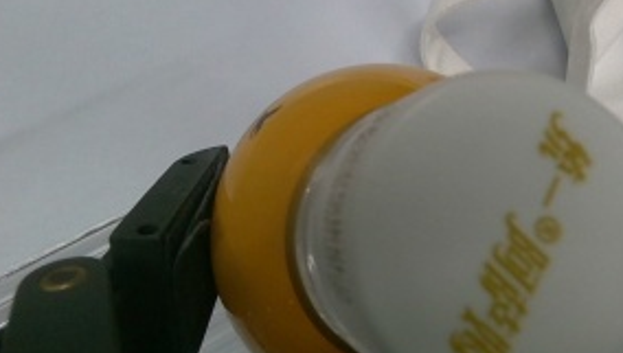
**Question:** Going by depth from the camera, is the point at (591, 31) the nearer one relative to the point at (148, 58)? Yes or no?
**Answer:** Yes.

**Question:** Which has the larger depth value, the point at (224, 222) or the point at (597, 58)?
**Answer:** The point at (597, 58) is farther.

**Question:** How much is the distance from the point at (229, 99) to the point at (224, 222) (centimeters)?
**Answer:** Approximately 16.5 centimeters.

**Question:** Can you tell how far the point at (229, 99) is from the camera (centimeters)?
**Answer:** That's 23.7 centimeters.

